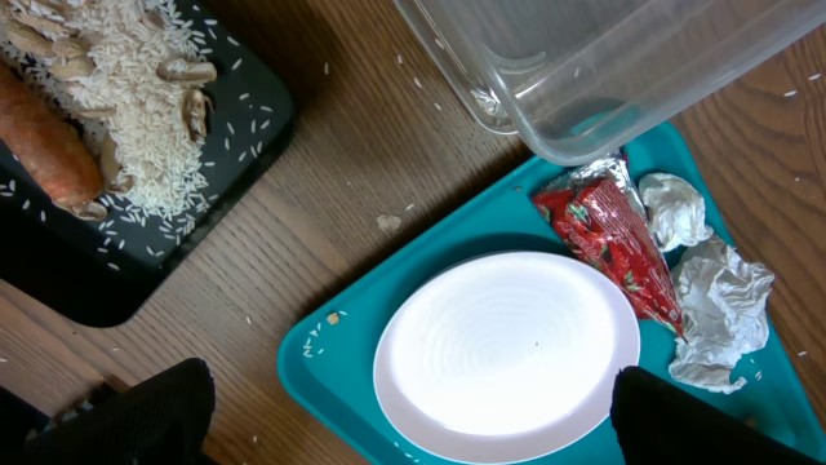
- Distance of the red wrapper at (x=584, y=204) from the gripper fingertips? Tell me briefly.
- 0.182 m away.
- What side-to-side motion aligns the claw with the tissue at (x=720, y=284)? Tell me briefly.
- Close to 0.188 m right.
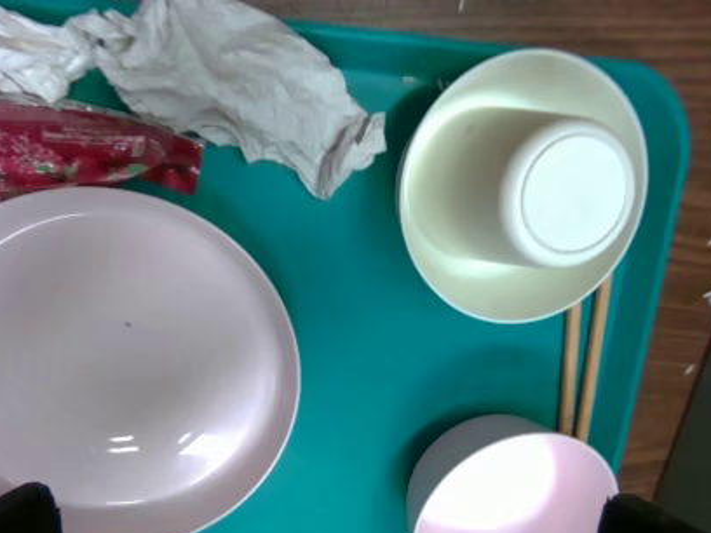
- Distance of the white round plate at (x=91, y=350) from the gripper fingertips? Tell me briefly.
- 0.217 m away.
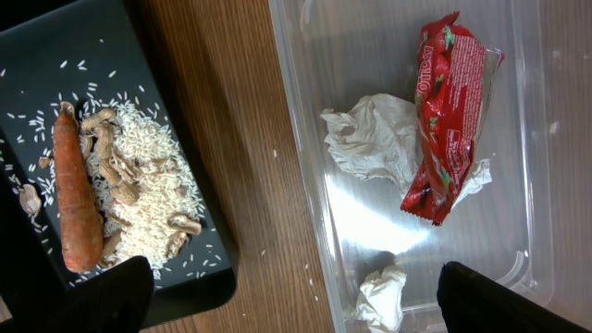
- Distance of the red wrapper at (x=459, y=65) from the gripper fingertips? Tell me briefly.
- 0.175 m away.
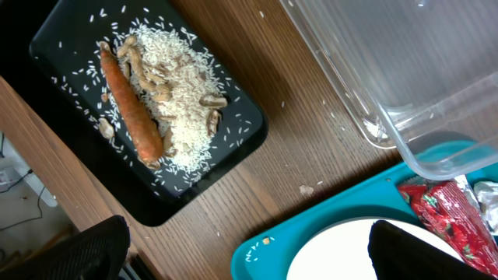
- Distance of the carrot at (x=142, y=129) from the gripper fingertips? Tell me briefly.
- 0.202 m away.
